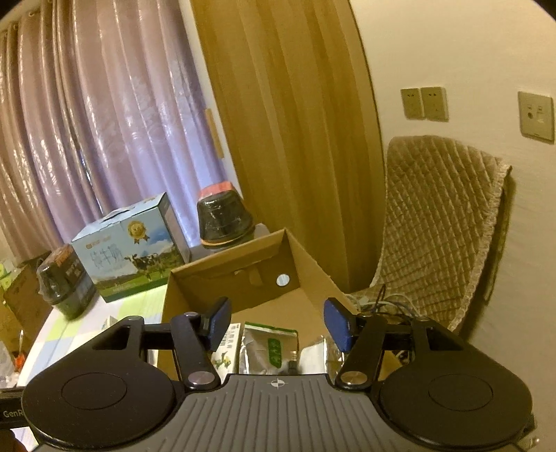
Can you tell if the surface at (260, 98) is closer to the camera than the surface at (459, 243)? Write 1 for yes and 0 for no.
0

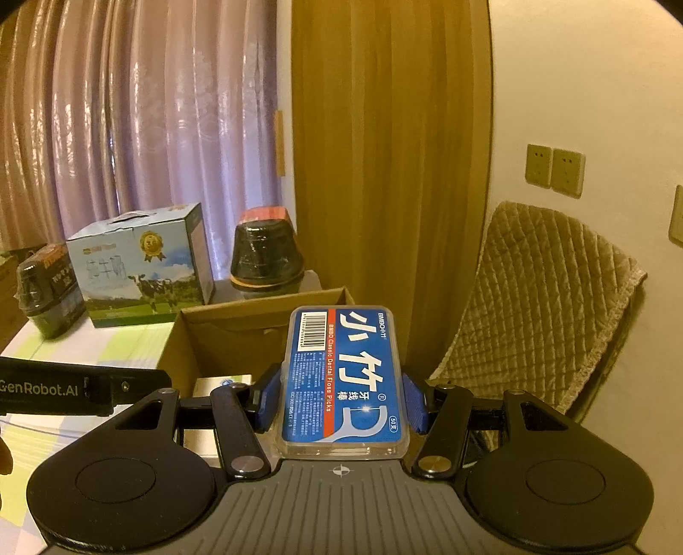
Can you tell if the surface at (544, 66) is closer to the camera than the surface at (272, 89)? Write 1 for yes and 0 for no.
1

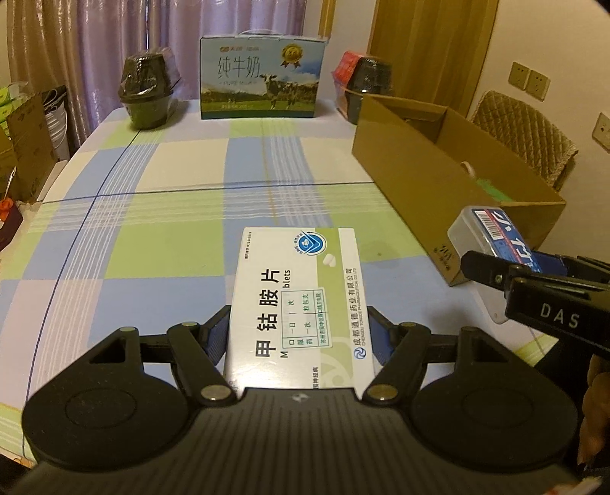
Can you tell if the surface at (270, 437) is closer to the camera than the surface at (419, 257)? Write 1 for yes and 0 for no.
1

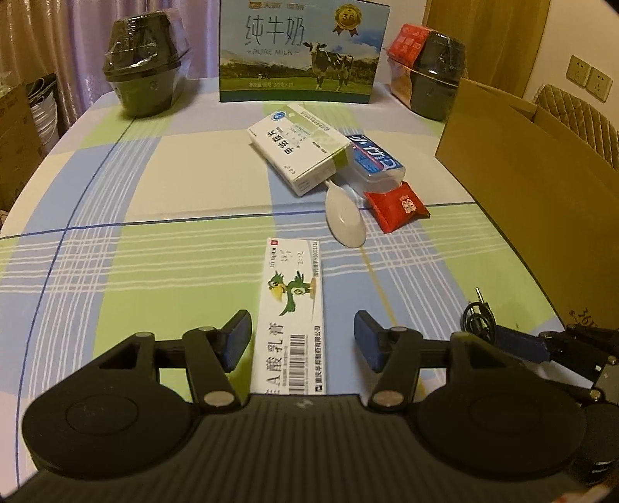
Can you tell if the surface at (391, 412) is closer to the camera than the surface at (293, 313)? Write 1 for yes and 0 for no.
1

